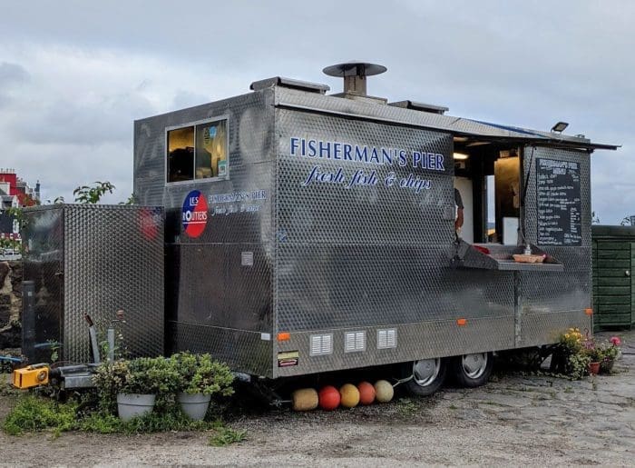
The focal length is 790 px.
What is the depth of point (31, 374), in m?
7.80
